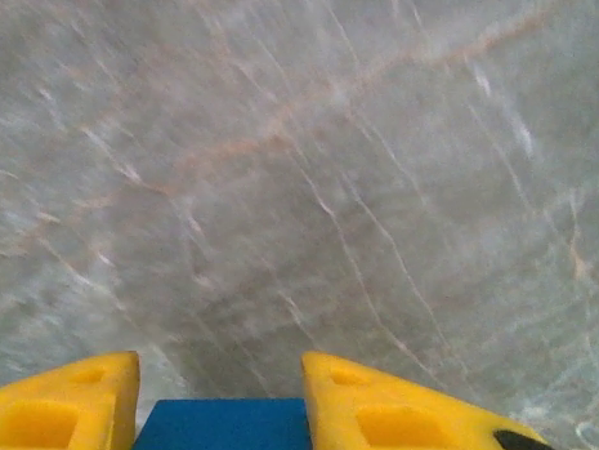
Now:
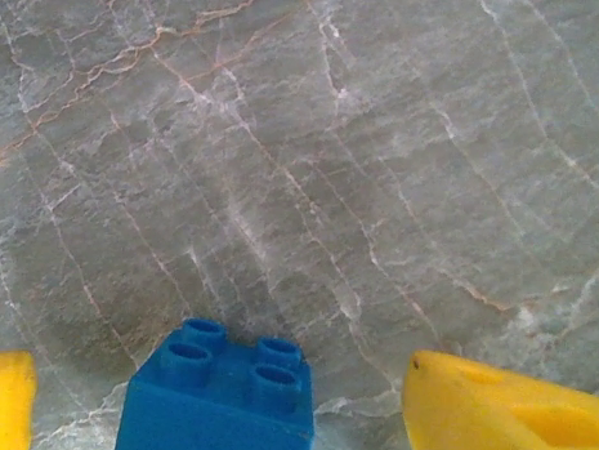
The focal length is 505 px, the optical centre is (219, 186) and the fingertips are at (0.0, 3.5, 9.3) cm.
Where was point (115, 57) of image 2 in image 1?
[8, 241]
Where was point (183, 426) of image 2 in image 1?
out of view
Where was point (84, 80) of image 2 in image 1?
out of view
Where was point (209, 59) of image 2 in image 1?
[87, 246]
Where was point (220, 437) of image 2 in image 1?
out of view
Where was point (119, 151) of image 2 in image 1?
[15, 325]
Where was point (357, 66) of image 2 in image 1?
[215, 257]
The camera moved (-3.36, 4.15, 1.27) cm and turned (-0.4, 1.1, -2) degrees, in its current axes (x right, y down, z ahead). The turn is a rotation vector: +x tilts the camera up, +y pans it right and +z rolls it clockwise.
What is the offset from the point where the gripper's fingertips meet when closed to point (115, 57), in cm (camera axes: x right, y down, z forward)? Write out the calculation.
Same point in image 1: (8, 241)
Lens distortion: small
Corrected for the turn = (8, 241) rotated by (0.4, -1.1, 2) degrees = (-5, 230)
Shift in y = 230 − 57 = 173 px
Pixels from centre = 230 − 186 = 44 px
Depth = (focal length × move down − pixels from centre × move ahead) ÷ shift = (505 × 4.15 − 44 × 1.27) ÷ 173 = (2095.75 − 55.88) ÷ 173 = 2039.87 ÷ 173 = 11.8 cm
Right of the camera = (x − centre x) × depth ÷ focal length = (115 − 219) × 11.8 ÷ 505 = -2.4 cm
Down from the camera = (y − centre y) × depth ÷ focal length = (57 − 186) × 11.8 ÷ 505 = -3.0 cm
From the fingertips = (right, down, depth) − fingertips = (-2.4, -3.0, 11.8) − (0.0, 3.5, 9.3) = (-2.4, -6.5, 2.5) cm
Between the fingers? no
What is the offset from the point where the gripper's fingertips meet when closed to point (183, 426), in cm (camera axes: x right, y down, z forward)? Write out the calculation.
Same point in image 1: out of view, so can't triangulate
Estimated depth ≈ 8.3 cm
Right of the camera = (x − centre x) × depth ÷ focal length = (183 − 219) × 8.3 ÷ 505 = -0.6 cm
Down from the camera = (y − centre y) × depth ÷ focal length = (426 − 186) × 8.3 ÷ 505 = 3.9 cm
From the fingertips = (right, down, depth) − fingertips = (-0.6, 3.9, 8.3) − (0.0, 3.5, 9.3) = (-0.6, 0.4, -1.0) cm
Between the fingers? yes
